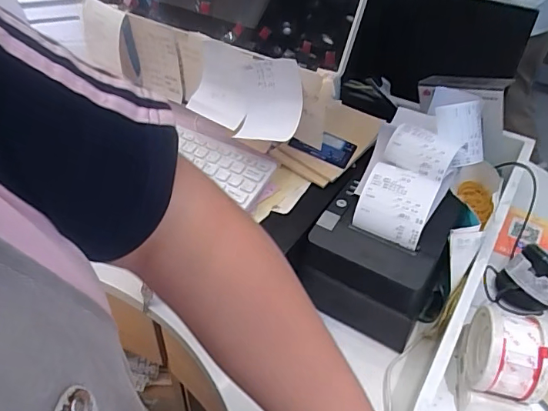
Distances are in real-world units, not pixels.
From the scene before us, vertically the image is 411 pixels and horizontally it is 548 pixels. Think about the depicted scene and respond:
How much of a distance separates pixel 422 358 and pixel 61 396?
19.20 inches

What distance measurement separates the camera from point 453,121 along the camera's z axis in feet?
1.921

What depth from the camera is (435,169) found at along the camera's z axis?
554 millimetres

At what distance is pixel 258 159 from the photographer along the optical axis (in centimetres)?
58.7

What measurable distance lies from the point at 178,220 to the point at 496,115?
1.777 ft

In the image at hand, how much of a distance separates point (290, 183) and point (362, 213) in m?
0.115

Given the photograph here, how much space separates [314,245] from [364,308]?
0.093 metres

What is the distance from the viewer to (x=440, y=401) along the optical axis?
53.3cm

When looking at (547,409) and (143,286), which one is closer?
(547,409)

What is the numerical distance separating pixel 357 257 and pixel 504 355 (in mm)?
174

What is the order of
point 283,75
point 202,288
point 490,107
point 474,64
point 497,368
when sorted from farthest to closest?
1. point 474,64
2. point 490,107
3. point 283,75
4. point 497,368
5. point 202,288

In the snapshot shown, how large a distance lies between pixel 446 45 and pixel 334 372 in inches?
23.82

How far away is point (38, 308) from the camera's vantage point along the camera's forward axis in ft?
0.603

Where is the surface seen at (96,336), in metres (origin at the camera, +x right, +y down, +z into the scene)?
(-0.080, 0.059, 0.210)

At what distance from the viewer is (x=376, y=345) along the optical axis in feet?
1.876

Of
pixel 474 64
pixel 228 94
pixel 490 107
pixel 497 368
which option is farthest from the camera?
pixel 474 64

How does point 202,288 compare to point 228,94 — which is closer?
point 202,288

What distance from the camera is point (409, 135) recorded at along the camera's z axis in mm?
576

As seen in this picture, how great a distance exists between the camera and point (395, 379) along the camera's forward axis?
1.803ft

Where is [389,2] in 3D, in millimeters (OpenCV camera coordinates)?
(174, -304, 701)

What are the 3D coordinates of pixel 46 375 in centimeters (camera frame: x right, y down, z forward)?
(-8.5, 6.4, 17.5)

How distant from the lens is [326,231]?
1.823 feet

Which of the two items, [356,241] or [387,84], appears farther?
[387,84]
